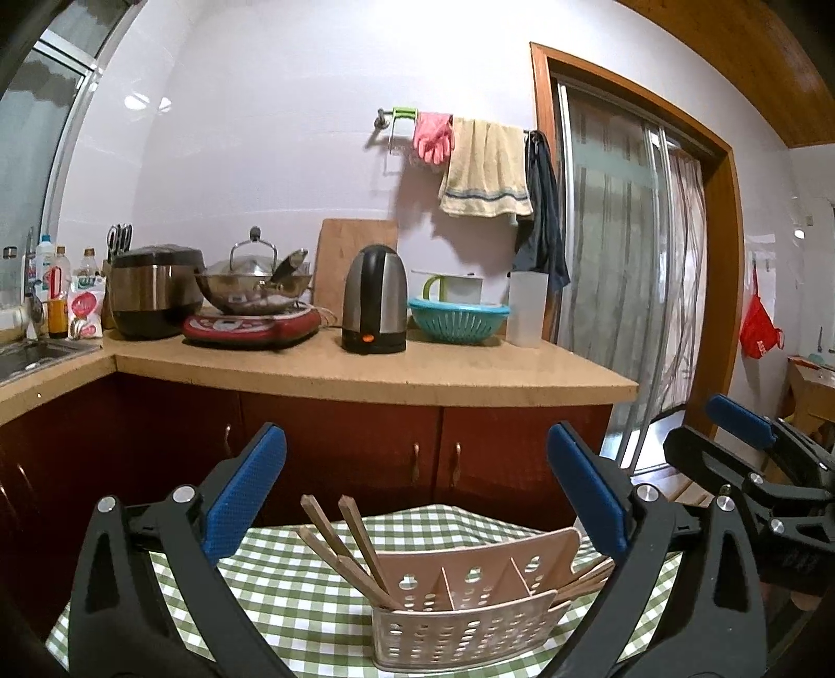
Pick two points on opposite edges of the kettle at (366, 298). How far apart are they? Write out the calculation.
Actual span ≈ 13.7 cm
Endpoints: (344, 298), (406, 300)
Span in pixels = √((406 - 344)² + (300 - 298)²) = 62 px
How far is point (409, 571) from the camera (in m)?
0.214
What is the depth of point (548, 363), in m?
0.693
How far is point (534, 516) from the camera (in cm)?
61.0
